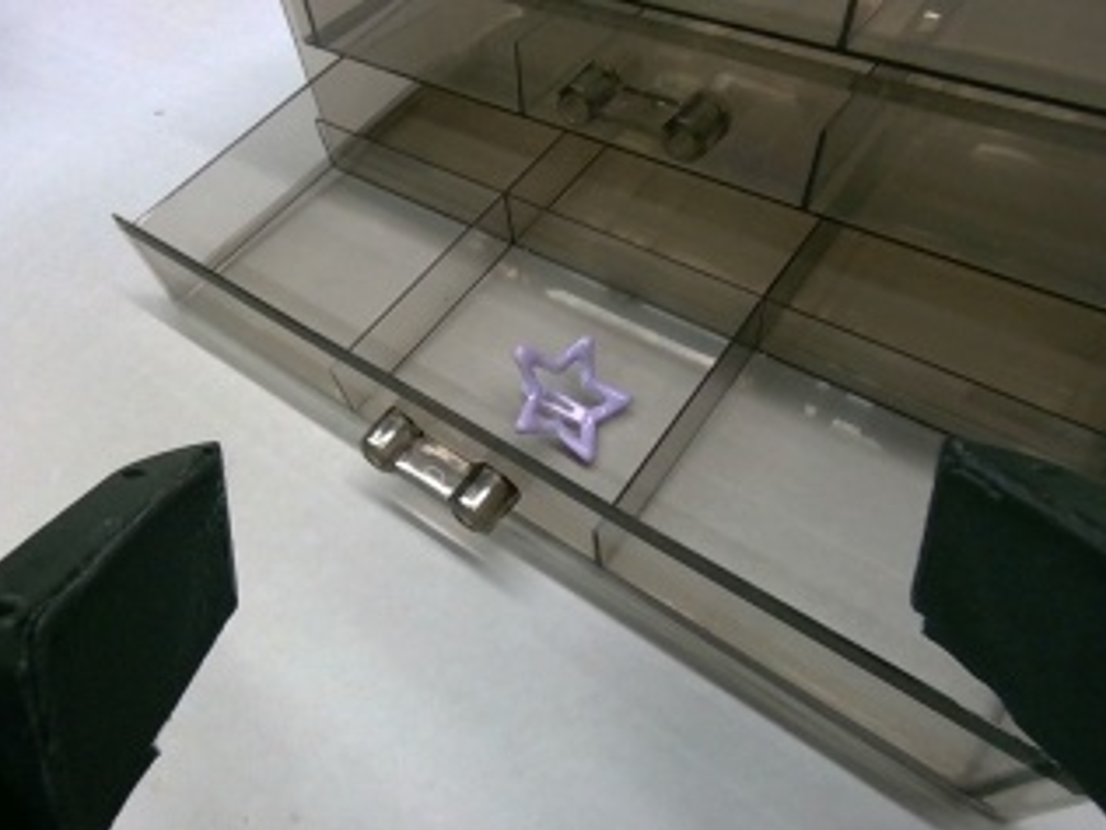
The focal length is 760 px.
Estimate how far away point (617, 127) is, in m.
0.159
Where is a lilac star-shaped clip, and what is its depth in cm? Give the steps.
Pixel: (551, 415)
Endpoints: (526, 399), (628, 399)
Apparent size = 628 - 526 = 102 px
Physical size ≈ 2.4 cm
Distance from the camera = focal length × physical size / apparent size = 760 × 2.4 / 102 = 17.9 cm
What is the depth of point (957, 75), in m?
0.120
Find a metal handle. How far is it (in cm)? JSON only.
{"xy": [463, 481], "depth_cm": 15.1}
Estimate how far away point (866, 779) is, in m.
0.128
